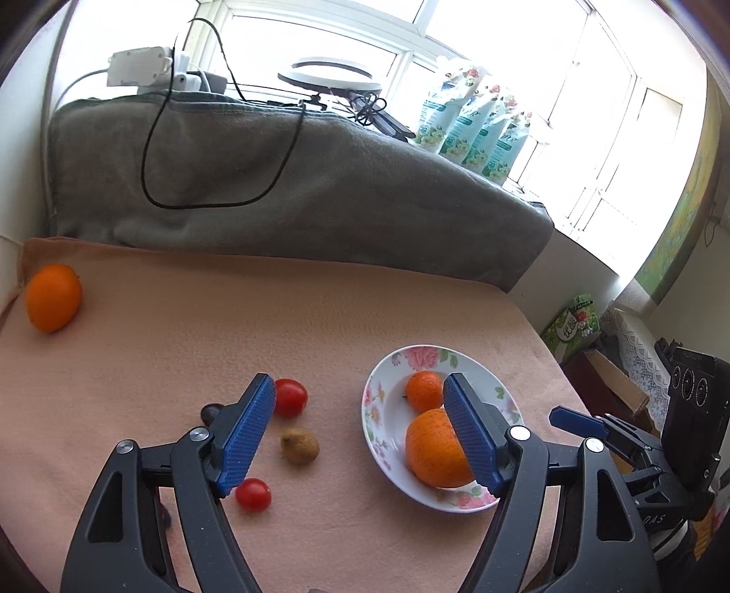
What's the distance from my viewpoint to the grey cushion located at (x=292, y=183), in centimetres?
28.0
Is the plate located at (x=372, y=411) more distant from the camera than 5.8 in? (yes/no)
Yes
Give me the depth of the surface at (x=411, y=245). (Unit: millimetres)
397
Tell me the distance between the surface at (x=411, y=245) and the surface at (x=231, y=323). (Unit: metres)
0.266
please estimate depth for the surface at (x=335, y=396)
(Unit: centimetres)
24.9
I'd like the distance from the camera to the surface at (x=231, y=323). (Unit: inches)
10.4
